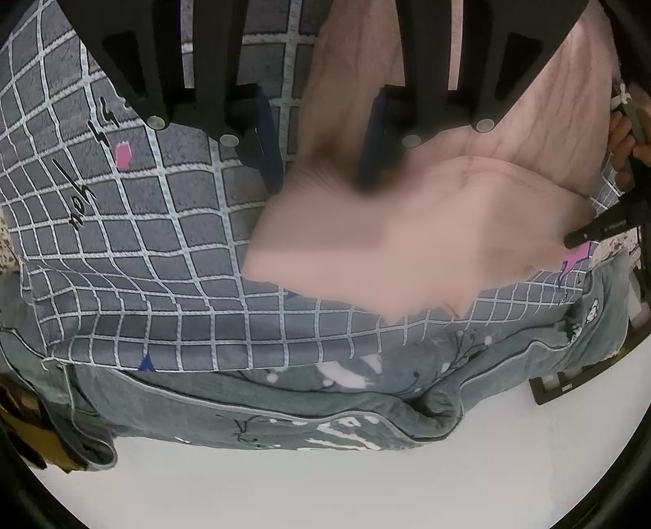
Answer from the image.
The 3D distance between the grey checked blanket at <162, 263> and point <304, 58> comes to 20.3 centimetres.
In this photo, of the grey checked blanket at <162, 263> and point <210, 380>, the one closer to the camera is the grey checked blanket at <162, 263>.
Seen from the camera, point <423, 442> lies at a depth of 29.8 centimetres.
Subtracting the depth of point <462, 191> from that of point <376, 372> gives 15.6 centimetres.
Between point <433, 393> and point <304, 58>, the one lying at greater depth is point <433, 393>.
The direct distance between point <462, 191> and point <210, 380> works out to 33.4 centimetres.
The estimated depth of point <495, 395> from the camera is 70.1 centimetres.
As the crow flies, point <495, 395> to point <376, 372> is 84.2 centimetres.
